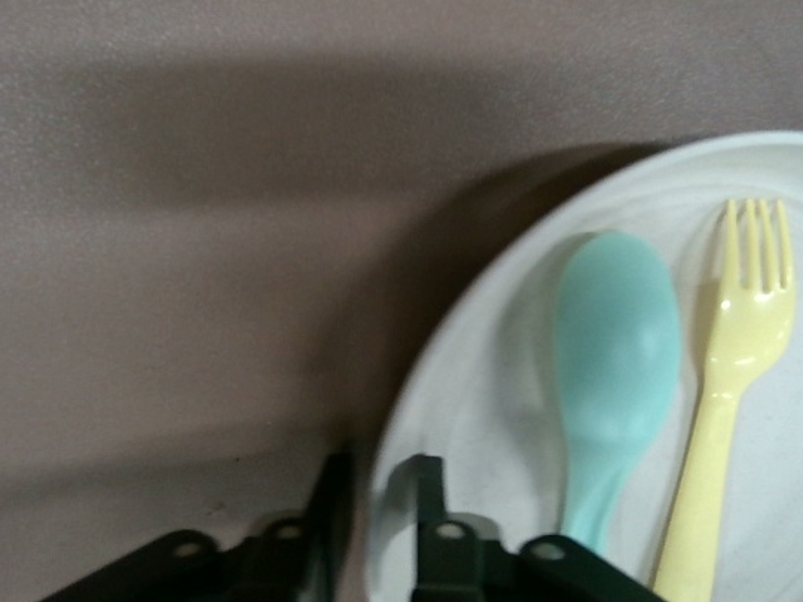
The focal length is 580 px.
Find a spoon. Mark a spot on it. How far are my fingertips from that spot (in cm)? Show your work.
Where the fingertips would meet: pixel (380, 515), depth ≈ 16.4 cm
Spoon: pixel (617, 312), depth ≈ 13.5 cm
Ahead = object depth - fingertip depth = 13.5 - 16.4 = -2.9 cm
Right of the fingertips ≈ 5.7 cm
Down from the fingertips ≈ -5.9 cm
Straight-line distance = sqrt(ahead^2 + right^2 + down^2) = sqrt((-2.9)^2 + 5.7^2 + (-5.9)^2) = 8.7 cm
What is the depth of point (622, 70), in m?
0.144
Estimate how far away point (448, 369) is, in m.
0.146
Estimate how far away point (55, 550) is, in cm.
13.8
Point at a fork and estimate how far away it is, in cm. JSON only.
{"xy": [750, 332], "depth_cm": 15.6}
